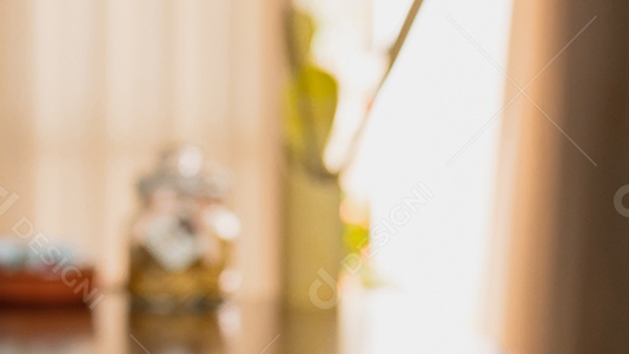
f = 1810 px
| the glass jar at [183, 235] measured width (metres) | 0.1 |
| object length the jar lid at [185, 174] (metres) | 0.1 |
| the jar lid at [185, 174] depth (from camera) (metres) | 1.8 |
